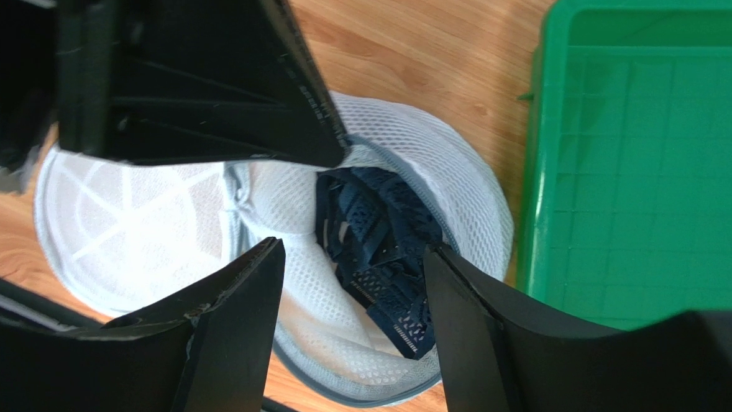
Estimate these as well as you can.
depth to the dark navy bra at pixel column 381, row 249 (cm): 19.5
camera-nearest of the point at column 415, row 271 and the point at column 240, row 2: point at column 240, row 2
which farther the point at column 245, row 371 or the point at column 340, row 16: point at column 340, row 16
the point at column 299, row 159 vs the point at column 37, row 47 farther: point at column 299, row 159
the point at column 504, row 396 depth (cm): 7.0
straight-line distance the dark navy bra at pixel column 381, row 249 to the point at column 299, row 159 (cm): 7.2
